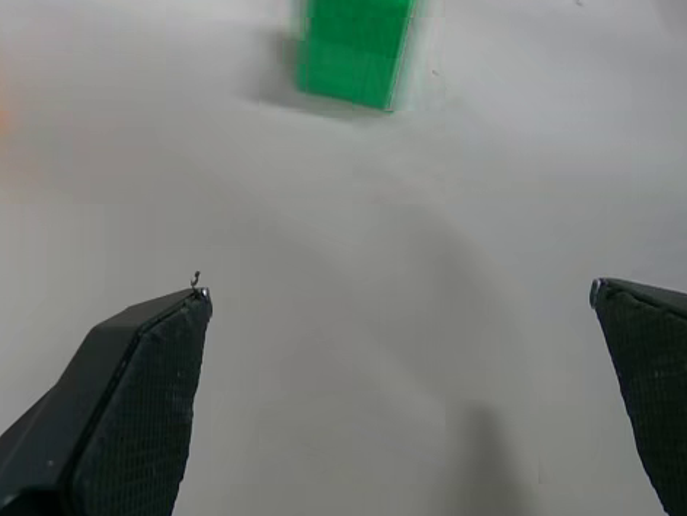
distance from camera to the green cube at 361,12?
(A) 3.2 inches
(B) 14.0 inches
(C) 6.7 inches
C
distance from camera to point 446,470?
(A) 9.9 inches
(B) 20.2 inches
(C) 4.8 inches
C
distance from camera to point 676,403?
(A) 0.7 inches
(B) 3.0 inches
(C) 1.4 inches
B
distance from camera to point 178,394?
(A) 3.3 inches
(B) 1.8 inches
A
distance from camera to point 347,89?
(A) 7.6 inches
(B) 3.5 inches
A
